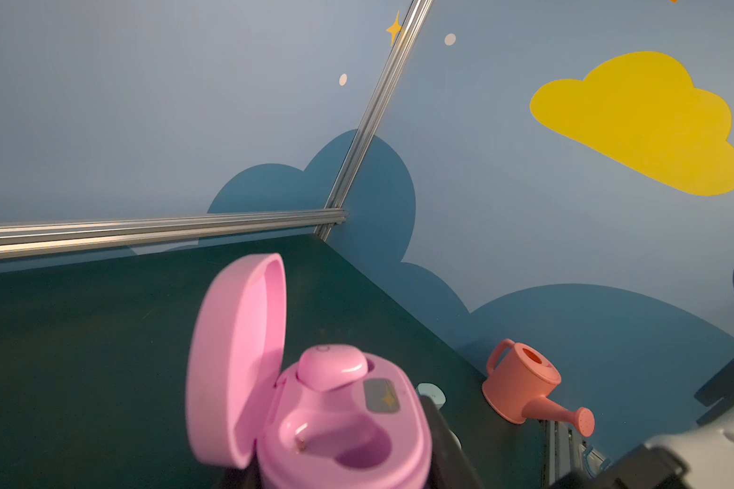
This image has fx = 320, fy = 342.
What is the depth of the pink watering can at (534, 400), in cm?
59.2
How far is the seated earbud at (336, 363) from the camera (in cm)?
9.1
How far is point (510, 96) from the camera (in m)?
0.668
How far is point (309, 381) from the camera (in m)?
0.088
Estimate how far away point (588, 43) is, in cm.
59.6
